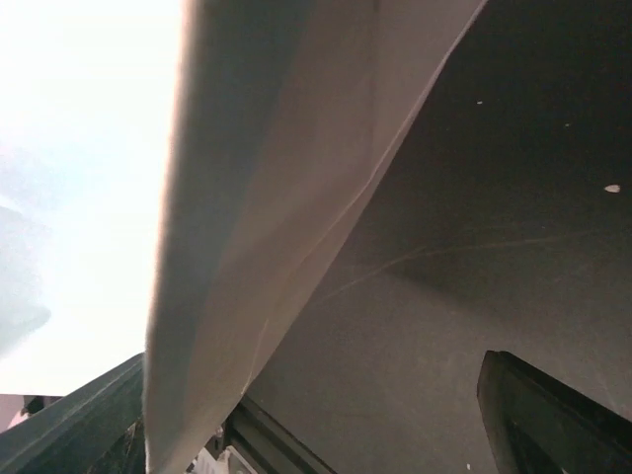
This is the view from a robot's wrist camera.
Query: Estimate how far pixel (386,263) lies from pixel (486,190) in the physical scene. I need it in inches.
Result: 3.1
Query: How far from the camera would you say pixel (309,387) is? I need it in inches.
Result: 12.1
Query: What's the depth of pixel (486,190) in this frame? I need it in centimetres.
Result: 21.0
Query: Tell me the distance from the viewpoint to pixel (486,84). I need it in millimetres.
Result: 211
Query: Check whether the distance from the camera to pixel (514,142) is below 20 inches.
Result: Yes.
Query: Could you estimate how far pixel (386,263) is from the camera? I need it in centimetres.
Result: 25.7
